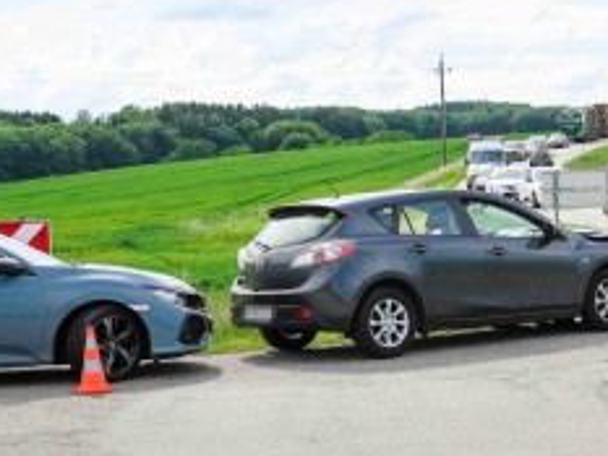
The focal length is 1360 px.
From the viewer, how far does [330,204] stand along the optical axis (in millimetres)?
13612

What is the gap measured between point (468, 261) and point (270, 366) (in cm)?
226

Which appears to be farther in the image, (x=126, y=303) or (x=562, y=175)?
(x=562, y=175)

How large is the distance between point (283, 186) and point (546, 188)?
51.6 meters

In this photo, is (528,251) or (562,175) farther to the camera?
(562,175)

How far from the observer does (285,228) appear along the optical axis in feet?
45.1

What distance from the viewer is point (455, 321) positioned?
541 inches

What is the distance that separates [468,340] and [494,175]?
3601 centimetres

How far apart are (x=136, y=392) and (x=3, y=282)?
64.3 inches

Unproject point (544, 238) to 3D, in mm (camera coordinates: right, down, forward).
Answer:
(2545, 111, 14303)

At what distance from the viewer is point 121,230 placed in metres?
48.7

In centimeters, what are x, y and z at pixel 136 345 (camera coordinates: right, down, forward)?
(-151, 106, 1248)

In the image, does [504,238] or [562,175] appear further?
[562,175]

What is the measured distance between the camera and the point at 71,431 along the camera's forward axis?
31.8 feet

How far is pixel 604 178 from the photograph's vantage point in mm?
26204

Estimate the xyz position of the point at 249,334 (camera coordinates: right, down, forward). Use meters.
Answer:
(-0.64, 1.26, 16.19)

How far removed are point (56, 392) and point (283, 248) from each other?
2.80m

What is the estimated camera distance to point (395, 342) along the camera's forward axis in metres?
13.3

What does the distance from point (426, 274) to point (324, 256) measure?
3.52ft

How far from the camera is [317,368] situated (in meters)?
12.8

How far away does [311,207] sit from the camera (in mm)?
13771
